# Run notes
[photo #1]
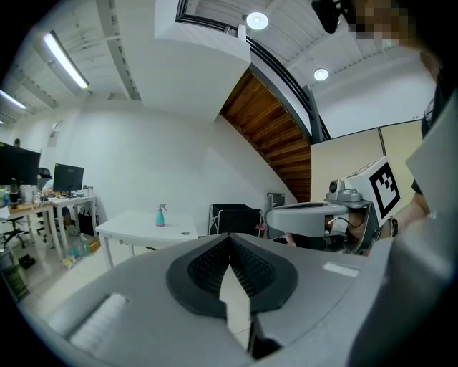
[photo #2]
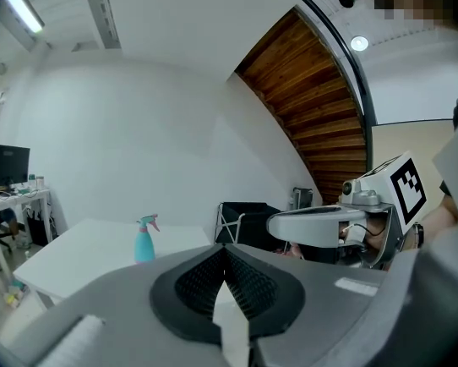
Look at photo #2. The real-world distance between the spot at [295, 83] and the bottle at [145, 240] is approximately 2.04 m.
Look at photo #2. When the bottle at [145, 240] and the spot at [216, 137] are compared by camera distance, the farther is the spot at [216, 137].
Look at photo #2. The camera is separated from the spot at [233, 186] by 1.70 m.
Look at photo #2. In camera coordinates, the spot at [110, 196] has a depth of 1.07 m.
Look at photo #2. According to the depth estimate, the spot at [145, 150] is 1.20 m from the camera.
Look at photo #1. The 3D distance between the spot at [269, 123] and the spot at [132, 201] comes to 2.81 m.
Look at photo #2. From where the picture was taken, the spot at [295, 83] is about 1.25 m away.
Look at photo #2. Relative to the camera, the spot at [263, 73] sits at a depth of 1.40 m.
